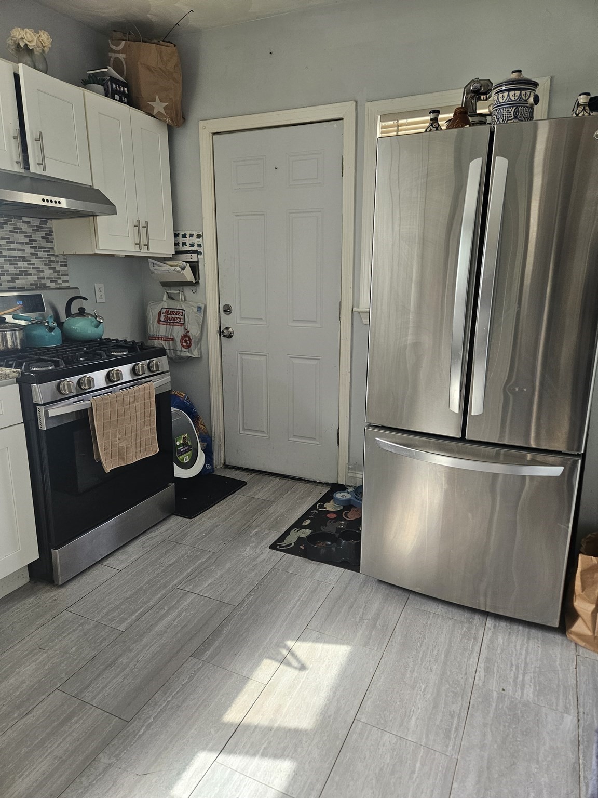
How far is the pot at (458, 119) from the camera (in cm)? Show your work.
Endpoints: (446, 124), (470, 124)
Physical size ≈ 8.7 cm
Size in pixels = 470 - 446 = 24 px
Focal length ≈ 530 px
Distance = focal length · physical size / size in pixels = 530 · 8.7 / 24 = 192.1 cm
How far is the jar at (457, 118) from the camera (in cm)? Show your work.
Endpoints: (445, 124), (470, 124)
Physical size ≈ 8.7 cm
Size in pixels = 470 - 445 = 25 px
Distance = focal length · physical size / size in pixels = 530 · 8.7 / 25 = 184.4 cm
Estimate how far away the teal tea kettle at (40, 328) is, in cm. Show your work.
Endpoints: (13, 316), (61, 343)
Physical size ≈ 26.9 cm
Size in pixels = √((61 - 13)² + (343 - 316)²) = 55 px
Distance = focal length · physical size / size in pixels = 530 · 26.9 / 55 = 259.2 cm
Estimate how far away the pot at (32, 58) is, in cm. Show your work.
Endpoints: (16, 54), (48, 67)
Physical size ≈ 15.8 cm
Size in pixels = √((48 - 16)² + (67 - 54)²) = 35 px
Distance = focal length · physical size / size in pixels = 530 · 15.8 / 35 = 239.3 cm
